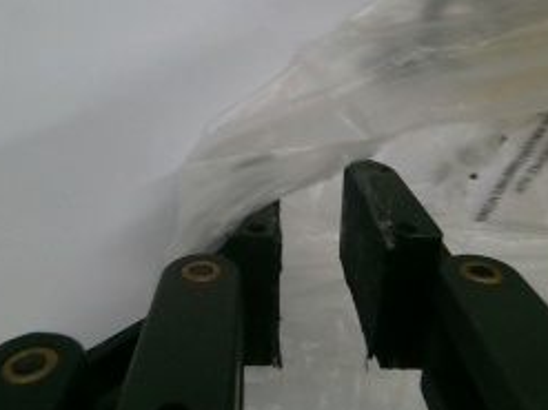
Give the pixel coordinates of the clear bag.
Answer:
[502,58]

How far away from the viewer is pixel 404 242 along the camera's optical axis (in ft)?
0.247

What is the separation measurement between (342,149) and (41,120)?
0.078 metres

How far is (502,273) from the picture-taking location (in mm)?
73

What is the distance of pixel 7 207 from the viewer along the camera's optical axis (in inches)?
4.28

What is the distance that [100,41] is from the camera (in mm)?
127

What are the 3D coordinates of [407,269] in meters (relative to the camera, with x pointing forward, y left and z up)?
(0.077, -0.021, -0.010)

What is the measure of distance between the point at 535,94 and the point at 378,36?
6.2cm

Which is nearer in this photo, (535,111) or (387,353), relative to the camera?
(387,353)

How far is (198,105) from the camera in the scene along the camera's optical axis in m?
0.134

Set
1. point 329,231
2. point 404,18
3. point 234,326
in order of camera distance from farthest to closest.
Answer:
point 404,18 → point 329,231 → point 234,326

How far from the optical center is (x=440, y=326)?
2.92 inches

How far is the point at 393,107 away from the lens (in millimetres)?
151

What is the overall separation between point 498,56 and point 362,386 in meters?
0.122

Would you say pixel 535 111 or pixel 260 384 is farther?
pixel 535 111

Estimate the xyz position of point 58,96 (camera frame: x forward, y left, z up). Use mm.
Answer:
(119, 54, 27)

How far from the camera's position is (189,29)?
0.454 feet

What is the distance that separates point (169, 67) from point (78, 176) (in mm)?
40
